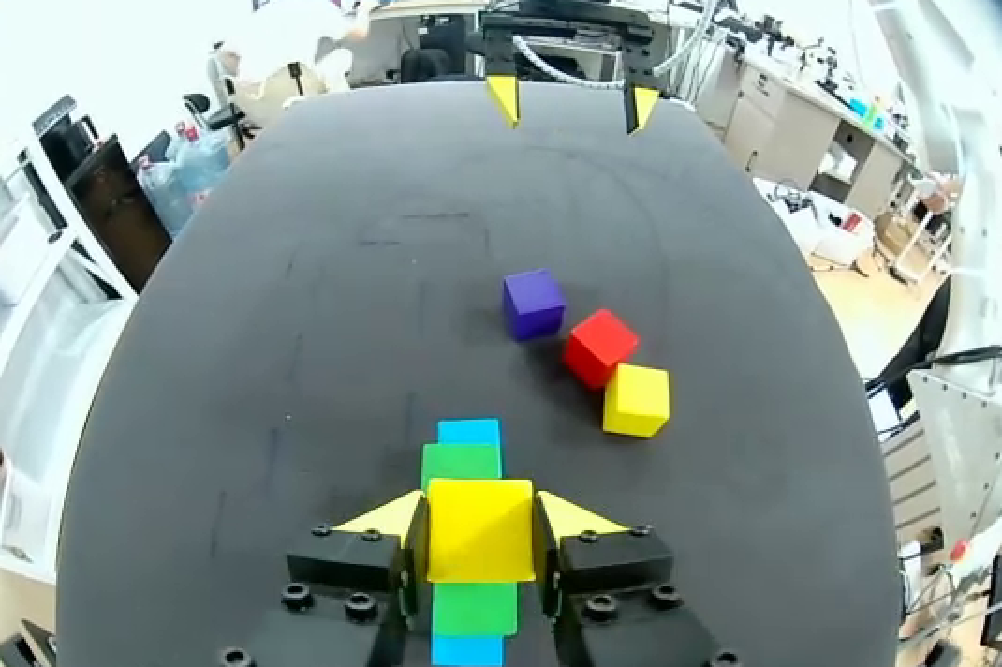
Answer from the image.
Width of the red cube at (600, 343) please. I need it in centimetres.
4.0 centimetres
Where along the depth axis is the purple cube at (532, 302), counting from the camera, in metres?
0.233 metres
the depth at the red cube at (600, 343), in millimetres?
216 millimetres
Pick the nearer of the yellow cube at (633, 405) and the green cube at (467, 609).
the green cube
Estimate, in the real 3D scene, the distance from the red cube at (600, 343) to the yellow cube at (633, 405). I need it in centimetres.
4.1 centimetres
